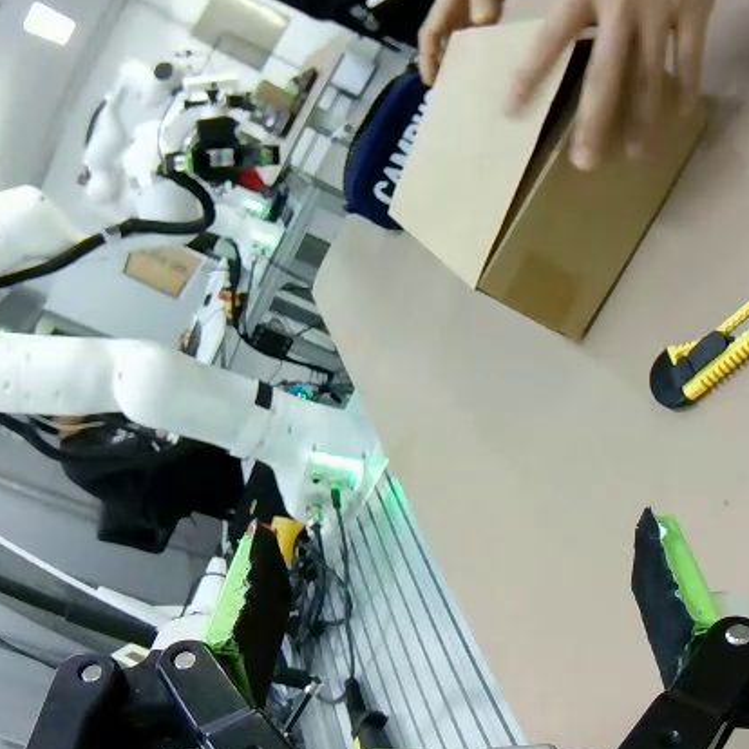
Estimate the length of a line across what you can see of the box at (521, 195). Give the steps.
Physical size ≈ 15.0 cm
Opposite edges: (475, 288), (582, 74)
Size in pixels = √((582 - 475)² + (288 - 74)²) = 239 px
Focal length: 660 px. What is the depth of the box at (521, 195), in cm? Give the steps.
Depth = focal length · physical size / size in pixels = 660 · 15.0 / 239 = 41.4 cm
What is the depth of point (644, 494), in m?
0.338
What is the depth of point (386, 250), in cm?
85.1
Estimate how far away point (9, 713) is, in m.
2.210
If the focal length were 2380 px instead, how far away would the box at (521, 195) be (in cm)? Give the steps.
Depth = focal length · physical size / size in pixels = 2380 · 15.0 / 239 = 149.4 cm
